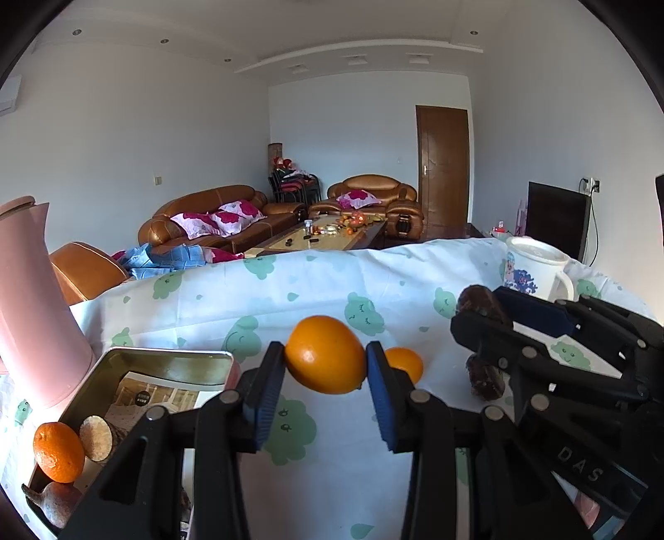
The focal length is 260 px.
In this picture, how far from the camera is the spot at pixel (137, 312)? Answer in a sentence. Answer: Along the camera's viewing axis, the spot at pixel (137, 312) is 10.5 inches out.
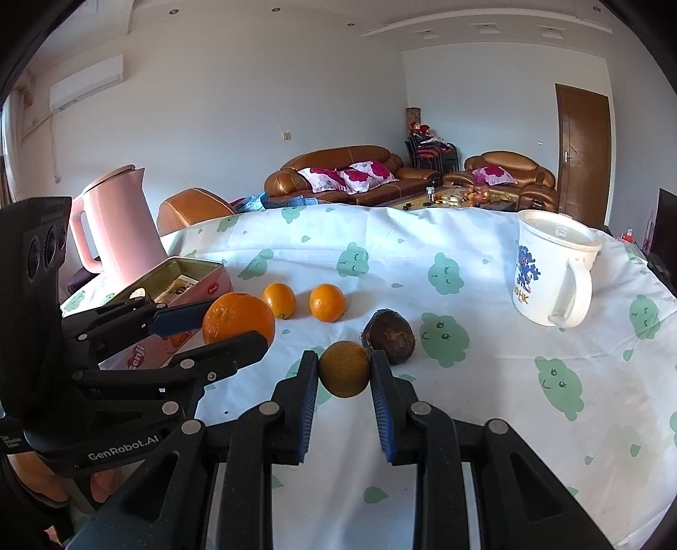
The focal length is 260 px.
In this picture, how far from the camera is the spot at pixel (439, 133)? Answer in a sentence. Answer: Along the camera's viewing axis, the spot at pixel (439, 133) is 138.2 inches out.
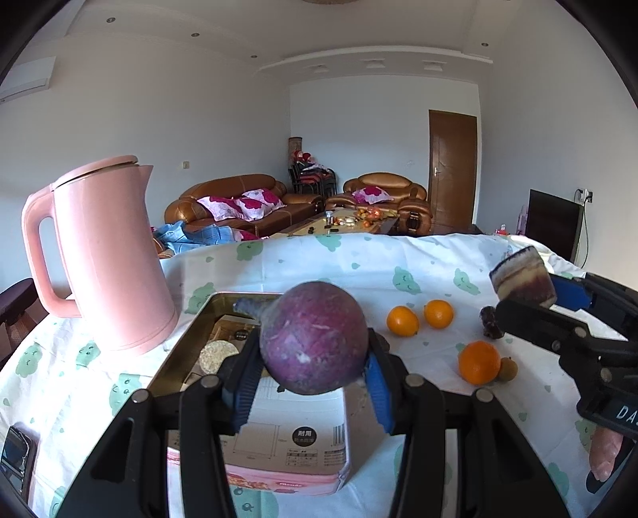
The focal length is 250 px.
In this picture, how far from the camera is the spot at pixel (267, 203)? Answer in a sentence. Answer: Along the camera's viewing axis, the spot at pixel (267, 203) is 113.3 inches out.
